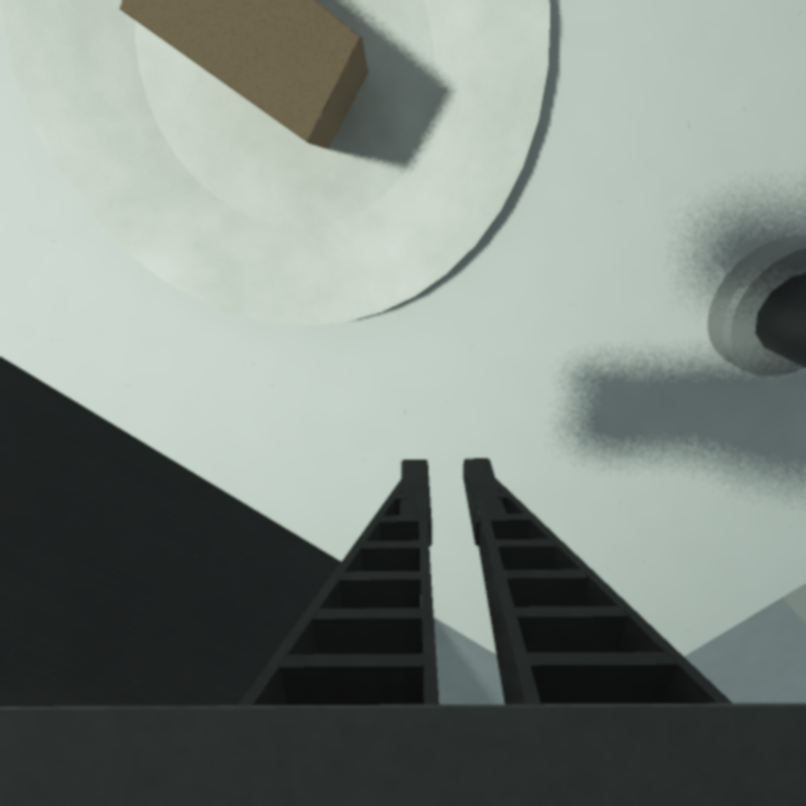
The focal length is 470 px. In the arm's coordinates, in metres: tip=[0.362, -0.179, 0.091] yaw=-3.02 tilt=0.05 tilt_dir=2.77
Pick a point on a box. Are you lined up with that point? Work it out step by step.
Box: at (268, 55)
Spot straight below the gripper: (414, 313)
Error right in the image ≈ -0.060 m
Error up in the image ≈ 0.127 m
Image right, in the arm's axes = (cos(yaw), sin(yaw)) = (cos(-3.02), sin(-3.02)) = (-0.993, -0.121)
Image up, in the arm's axes = (-sin(yaw), cos(yaw)) = (0.121, -0.993)
Move = error right × image right + error up × image up = -0.060 × (-0.993, -0.121) + 0.127 × (0.121, -0.993) = (0.075, -0.119) m
Target = tip + move = (0.362, -0.179) + (0.075, -0.119) = (0.437, -0.298) m
Length of the move = √(0.075² + (-0.119)²) = 0.141 m
Lined up (within 0.02 m)? 0.141 ≥ 0.02, so no
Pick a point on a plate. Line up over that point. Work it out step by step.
Plate: at (275, 190)
Spot straight below the gripper: (414, 313)
Error right in the image ≈ -0.080 m
Error up in the image ≈ 0.077 m
Image right, in the arm's axes = (cos(yaw), sin(yaw)) = (cos(-3.02), sin(-3.02)) = (-0.993, -0.121)
Image up, in the arm's axes = (-sin(yaw), cos(yaw)) = (0.121, -0.993)
Move = error right × image right + error up × image up = -0.080 × (-0.993, -0.121) + 0.077 × (0.121, -0.993) = (0.089, -0.067) m
Target = tip + move = (0.362, -0.179) + (0.089, -0.067) = (0.451, -0.246) m
Length of the move = √(0.089² + (-0.067)²) = 0.111 m
Lined up before the move (within 0.02 m)? 0.111 ≥ 0.02, so no
